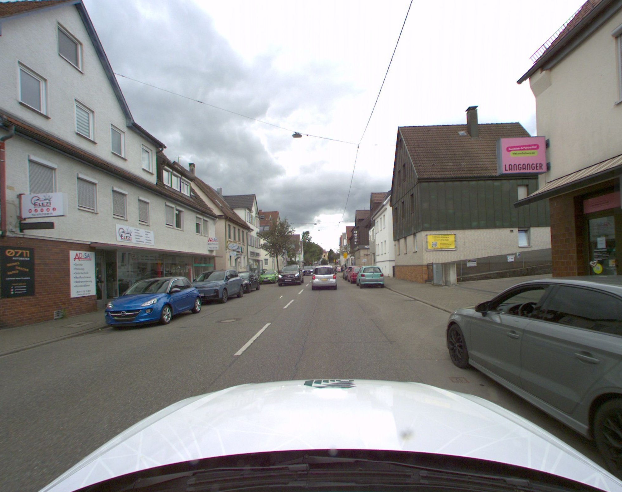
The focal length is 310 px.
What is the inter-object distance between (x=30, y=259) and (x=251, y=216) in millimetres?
30169

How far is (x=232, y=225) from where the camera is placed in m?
31.8

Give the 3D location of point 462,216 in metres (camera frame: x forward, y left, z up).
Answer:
(19.98, -10.06, 1.92)

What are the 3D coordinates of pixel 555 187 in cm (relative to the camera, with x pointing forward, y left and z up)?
(668, -547, 128)

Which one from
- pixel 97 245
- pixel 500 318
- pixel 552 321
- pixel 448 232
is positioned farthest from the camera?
pixel 448 232

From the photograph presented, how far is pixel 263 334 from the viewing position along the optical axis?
718 centimetres

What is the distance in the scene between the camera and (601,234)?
7.73 meters

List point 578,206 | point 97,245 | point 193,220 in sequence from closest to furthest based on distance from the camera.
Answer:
point 578,206
point 97,245
point 193,220

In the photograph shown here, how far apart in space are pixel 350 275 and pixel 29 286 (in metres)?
20.5

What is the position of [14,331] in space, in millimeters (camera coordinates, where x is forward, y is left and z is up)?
(9117, 8525, -2447)

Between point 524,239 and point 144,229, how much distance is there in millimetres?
23325

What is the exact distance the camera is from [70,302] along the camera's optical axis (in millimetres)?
11509

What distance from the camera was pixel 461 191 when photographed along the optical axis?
2009 cm

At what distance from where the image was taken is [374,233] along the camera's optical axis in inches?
1586

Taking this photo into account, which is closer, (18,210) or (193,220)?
(18,210)

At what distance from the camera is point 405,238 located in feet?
81.2

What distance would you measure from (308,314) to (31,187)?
32.4 feet

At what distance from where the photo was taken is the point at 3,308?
918cm

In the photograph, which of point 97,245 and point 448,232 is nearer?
point 97,245

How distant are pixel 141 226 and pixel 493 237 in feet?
69.4

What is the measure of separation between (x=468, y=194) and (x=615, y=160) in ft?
48.5

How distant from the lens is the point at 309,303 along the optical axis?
12.9m

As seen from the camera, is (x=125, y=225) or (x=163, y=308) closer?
(x=163, y=308)
